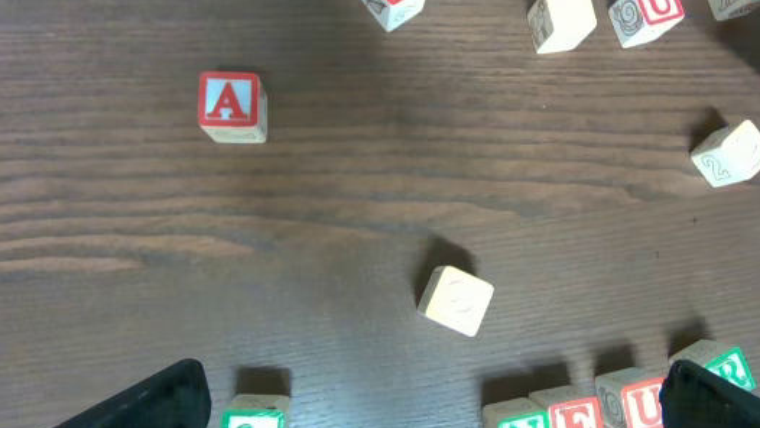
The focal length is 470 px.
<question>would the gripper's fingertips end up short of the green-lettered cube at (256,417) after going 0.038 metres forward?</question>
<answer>yes</answer>
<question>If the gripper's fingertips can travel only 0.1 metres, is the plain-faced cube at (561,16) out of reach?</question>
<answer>yes</answer>
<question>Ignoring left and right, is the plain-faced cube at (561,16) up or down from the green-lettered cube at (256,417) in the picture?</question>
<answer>up</answer>
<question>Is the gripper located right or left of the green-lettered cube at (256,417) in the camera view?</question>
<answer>right</answer>
